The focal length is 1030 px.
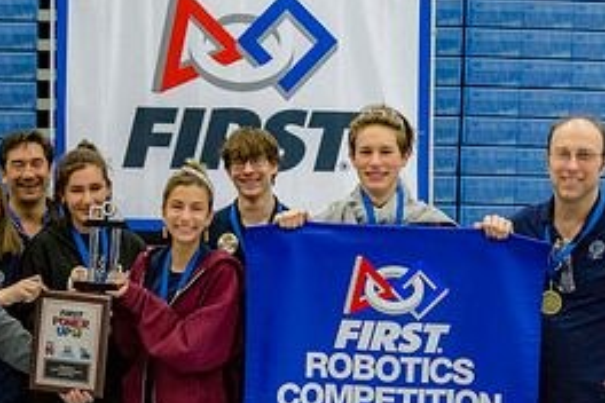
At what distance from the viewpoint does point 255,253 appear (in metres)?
2.94

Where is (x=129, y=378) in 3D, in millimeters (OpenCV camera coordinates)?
(-515, 528, 3007)

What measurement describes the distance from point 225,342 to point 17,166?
113 cm

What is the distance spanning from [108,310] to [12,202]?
3.15 feet

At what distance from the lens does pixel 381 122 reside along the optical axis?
10.0 feet

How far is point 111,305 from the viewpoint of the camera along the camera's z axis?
2857 millimetres

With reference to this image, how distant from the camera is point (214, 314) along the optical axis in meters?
2.90

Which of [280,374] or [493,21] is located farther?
[493,21]

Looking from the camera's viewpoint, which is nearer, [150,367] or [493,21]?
[150,367]

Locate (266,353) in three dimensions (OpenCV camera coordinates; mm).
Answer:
(-103, 438, 2932)

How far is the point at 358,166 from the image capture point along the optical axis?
3.11 m

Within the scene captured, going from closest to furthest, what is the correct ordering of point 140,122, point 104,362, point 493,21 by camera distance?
point 104,362
point 140,122
point 493,21

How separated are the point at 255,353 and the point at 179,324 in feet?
0.77

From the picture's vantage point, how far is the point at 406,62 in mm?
5427

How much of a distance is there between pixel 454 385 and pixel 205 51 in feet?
9.53

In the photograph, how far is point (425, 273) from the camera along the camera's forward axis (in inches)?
115

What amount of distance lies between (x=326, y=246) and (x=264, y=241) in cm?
18

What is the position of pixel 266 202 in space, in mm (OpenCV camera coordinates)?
(-114, 5, 3250)

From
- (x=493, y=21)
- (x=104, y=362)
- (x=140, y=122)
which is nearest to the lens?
(x=104, y=362)

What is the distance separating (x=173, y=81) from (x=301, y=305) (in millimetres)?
2586

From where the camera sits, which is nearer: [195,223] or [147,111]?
[195,223]

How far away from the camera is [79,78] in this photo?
518cm

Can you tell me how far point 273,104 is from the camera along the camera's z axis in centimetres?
530
